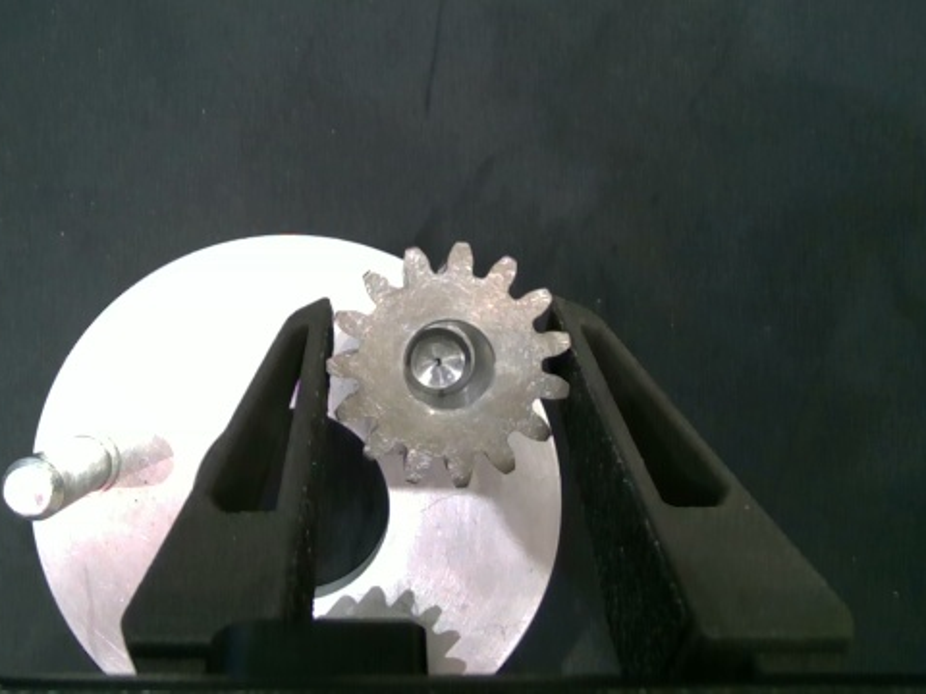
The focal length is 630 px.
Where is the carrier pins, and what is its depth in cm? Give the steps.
Location: (83, 469)
Opposite edges: (6, 502), (114, 448)
Size in the image = sqrt((114 - 6)**2 + (502 - 448)**2) = 121 px
True size ~ 2.9 cm
Distance = focal length * true size / size in the image = 630 * 2.9 / 121 = 15.1 cm
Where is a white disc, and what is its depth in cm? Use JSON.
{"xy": [103, 560], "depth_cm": 16.6}
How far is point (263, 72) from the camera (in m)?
0.159
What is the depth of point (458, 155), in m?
0.158
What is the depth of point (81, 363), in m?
0.160
